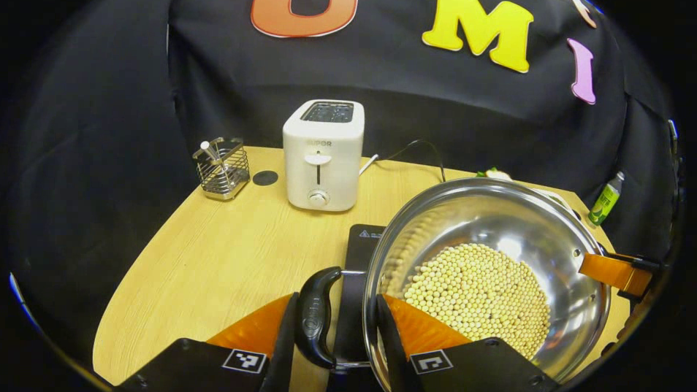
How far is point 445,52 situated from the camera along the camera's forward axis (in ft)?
1.451

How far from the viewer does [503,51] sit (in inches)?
16.01

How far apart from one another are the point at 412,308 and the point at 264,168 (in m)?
0.460

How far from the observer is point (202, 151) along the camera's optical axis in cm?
31.2

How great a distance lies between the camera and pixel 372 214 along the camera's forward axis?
0.396 m

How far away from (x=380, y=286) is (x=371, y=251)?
4.90 inches

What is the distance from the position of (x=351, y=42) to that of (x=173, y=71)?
493 mm

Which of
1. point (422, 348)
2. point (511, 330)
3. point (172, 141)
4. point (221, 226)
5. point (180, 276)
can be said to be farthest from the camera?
point (172, 141)

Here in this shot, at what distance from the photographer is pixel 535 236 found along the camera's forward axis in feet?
0.701

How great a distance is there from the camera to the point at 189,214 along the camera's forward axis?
13.31 inches

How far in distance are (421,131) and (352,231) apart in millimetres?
416

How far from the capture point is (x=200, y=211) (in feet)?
1.147

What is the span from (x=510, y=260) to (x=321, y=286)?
0.719ft

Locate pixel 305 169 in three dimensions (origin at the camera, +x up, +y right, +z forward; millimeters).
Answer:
(43, -63, 330)

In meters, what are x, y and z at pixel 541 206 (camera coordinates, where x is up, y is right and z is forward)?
(-0.014, 0.225, 0.204)

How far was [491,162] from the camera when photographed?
0.624 metres

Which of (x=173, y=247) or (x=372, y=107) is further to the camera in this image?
(x=372, y=107)

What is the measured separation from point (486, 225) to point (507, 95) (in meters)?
0.528

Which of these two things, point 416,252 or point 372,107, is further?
point 372,107

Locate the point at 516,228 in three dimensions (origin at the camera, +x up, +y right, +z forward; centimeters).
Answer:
(-4.3, 20.1, 22.4)

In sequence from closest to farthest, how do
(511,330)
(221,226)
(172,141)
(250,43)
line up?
(511,330) < (221,226) < (250,43) < (172,141)

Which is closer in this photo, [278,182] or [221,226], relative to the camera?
[221,226]

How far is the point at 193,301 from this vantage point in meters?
0.216
